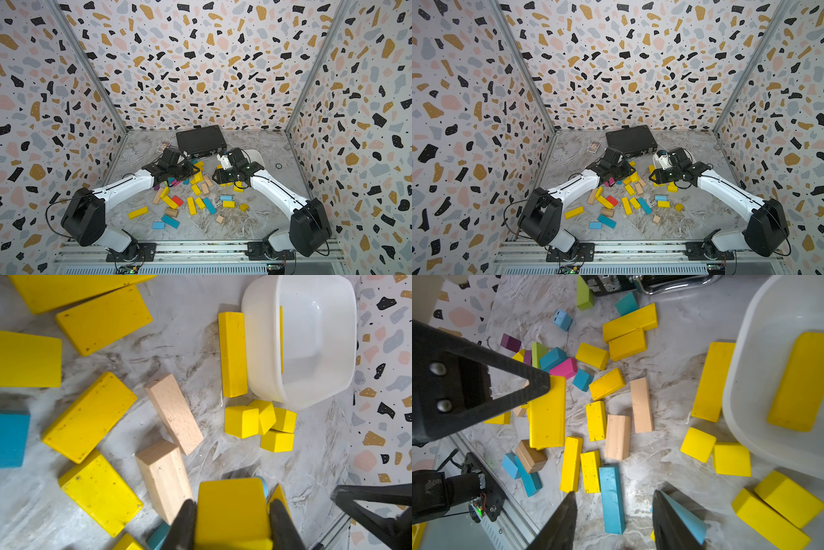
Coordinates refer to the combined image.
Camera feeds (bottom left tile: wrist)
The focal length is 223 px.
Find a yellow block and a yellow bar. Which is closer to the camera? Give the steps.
Yellow block: at (231, 525), depth ≈ 8.2 cm
Yellow bar: at (232, 353), depth ≈ 25.3 cm
Depths: 8.2 < 25.3
Closer to the camera: yellow block
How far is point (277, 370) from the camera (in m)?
0.23
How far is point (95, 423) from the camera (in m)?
0.16
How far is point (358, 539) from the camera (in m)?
0.66
